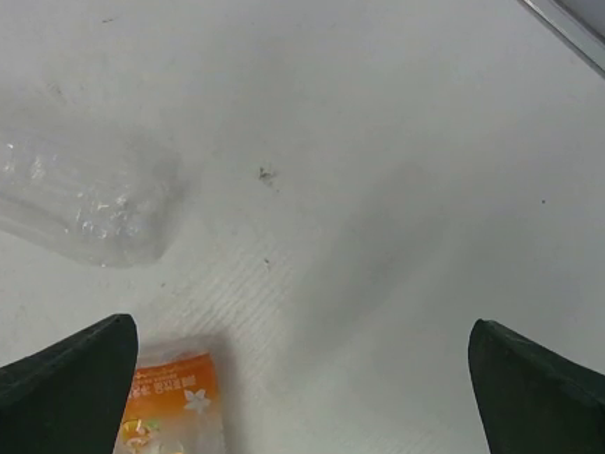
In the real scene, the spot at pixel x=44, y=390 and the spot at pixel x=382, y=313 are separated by 241 millimetres, point to point.
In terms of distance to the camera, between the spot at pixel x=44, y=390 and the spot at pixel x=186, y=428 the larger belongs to the spot at pixel x=186, y=428.
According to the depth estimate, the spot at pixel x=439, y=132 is 328 millimetres from the camera.
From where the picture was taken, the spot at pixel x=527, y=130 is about 326 millimetres away.
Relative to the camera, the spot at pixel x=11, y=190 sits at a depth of 339 millimetres.
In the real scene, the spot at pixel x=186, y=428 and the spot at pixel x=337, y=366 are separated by 95 millimetres, point to point.
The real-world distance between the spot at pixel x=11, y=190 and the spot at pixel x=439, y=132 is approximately 261 millimetres.
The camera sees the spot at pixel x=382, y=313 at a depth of 319 millimetres.
